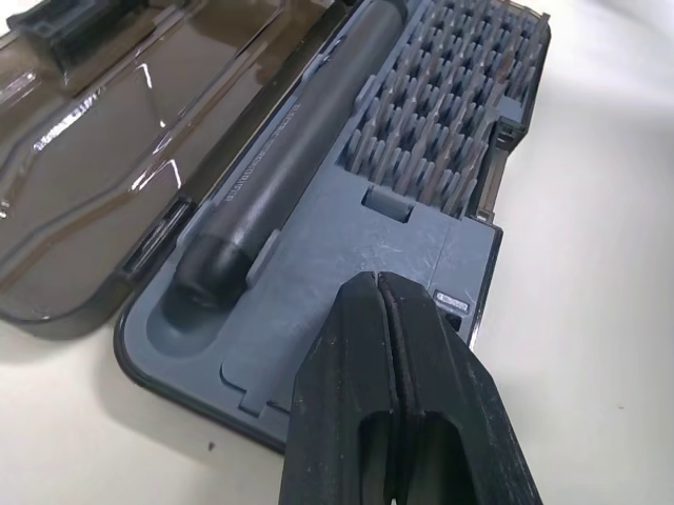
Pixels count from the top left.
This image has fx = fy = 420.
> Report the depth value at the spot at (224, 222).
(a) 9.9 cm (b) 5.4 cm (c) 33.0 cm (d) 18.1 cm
(a) 9.9 cm
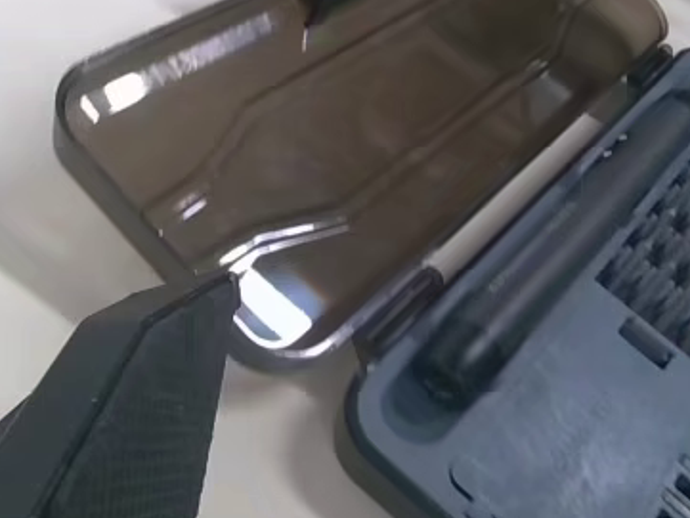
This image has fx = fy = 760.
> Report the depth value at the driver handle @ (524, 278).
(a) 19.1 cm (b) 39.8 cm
(a) 19.1 cm
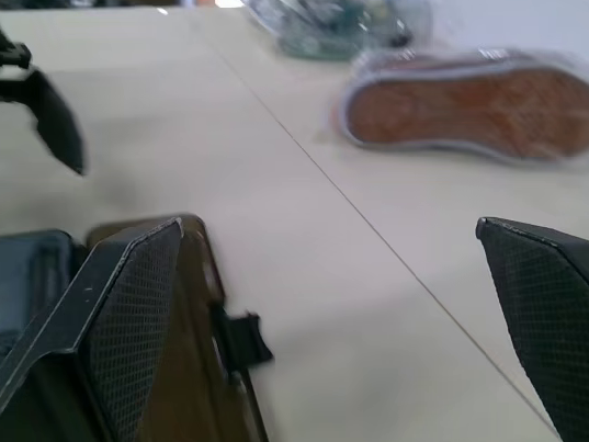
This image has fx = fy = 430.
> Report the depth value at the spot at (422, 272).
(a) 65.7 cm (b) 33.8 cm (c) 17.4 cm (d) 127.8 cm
(b) 33.8 cm
